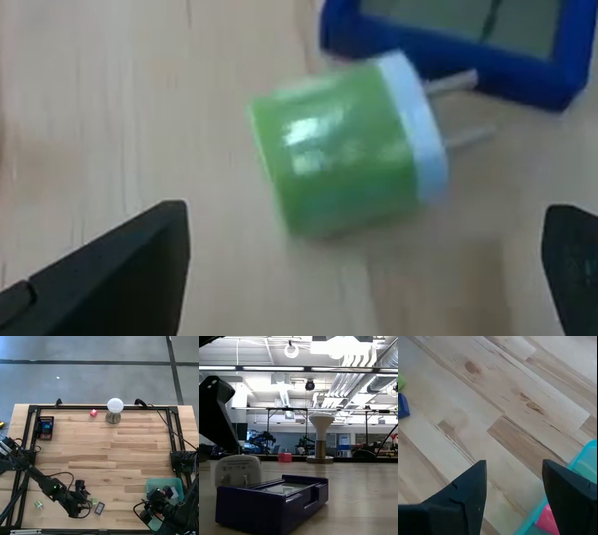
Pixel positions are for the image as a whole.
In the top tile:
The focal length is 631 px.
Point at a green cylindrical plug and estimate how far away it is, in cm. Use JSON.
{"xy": [348, 144], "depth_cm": 12.4}
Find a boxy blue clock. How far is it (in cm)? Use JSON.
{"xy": [460, 4], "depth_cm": 15.2}
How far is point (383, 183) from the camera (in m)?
0.123
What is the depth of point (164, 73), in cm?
16.1
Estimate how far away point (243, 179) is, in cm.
15.0
